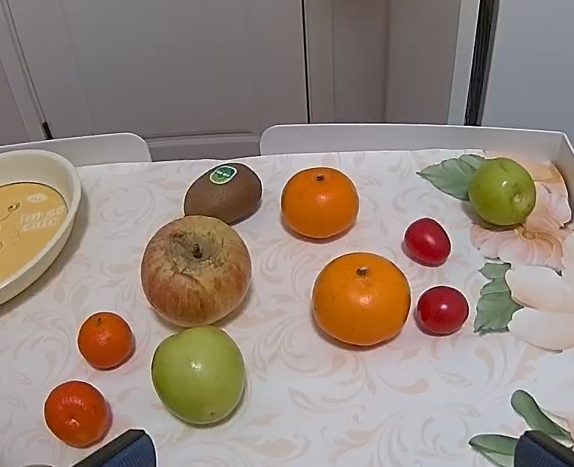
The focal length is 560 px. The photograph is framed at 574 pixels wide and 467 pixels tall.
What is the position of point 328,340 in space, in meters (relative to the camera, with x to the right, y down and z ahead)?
(0.026, 0.069, 0.356)

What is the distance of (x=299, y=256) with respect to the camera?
41.3 cm

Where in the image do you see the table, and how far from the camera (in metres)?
[399,442], 0.298 metres

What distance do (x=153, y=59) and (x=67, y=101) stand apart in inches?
11.29

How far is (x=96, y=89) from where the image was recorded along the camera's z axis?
1417 mm

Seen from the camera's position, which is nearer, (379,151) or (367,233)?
(367,233)

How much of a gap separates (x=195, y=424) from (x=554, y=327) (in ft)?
0.798

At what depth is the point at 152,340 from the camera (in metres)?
0.367

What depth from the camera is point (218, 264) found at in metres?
0.342

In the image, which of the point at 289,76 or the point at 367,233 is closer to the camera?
the point at 367,233

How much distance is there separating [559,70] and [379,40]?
855mm

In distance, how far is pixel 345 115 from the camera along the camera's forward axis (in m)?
1.443

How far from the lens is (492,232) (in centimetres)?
41.8

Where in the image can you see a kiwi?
(223, 193)

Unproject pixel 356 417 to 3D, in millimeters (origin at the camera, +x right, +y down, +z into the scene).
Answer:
(40, 107, 313)

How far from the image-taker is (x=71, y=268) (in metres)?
0.425

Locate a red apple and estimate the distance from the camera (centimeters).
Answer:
(195, 268), 33.7 centimeters

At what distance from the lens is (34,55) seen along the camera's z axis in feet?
4.391

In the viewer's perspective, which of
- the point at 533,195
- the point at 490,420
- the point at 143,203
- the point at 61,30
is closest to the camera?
the point at 490,420

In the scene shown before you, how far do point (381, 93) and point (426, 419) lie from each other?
3.902 ft
